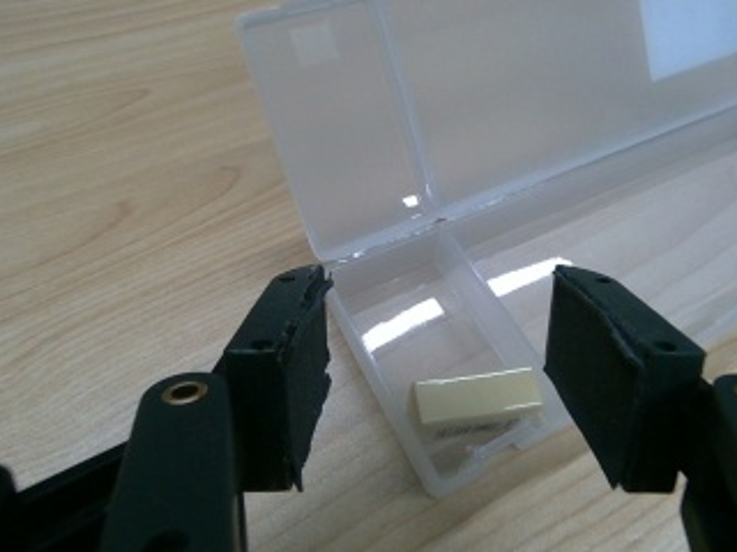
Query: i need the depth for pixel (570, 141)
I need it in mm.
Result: Roughly 180 mm from the viewpoint.
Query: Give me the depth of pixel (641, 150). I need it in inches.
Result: Maybe 7.6 in.
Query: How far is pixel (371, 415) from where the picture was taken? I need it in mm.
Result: Close to 147 mm.
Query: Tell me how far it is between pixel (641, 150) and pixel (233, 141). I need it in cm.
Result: About 16.5 cm.
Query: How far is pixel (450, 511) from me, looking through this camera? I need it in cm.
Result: Maybe 13.3 cm.
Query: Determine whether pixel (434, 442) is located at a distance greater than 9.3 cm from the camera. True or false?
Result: True
